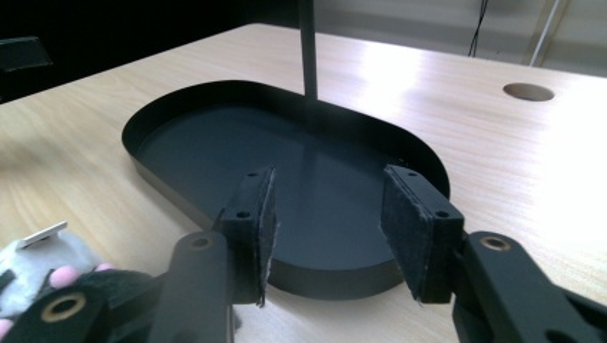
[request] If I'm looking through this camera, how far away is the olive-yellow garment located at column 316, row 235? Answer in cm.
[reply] can't see any olive-yellow garment
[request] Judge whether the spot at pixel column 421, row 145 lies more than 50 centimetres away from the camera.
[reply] no
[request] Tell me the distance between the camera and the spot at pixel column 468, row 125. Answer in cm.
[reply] 31.0
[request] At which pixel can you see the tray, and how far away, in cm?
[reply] column 216, row 143, 30.6 centimetres
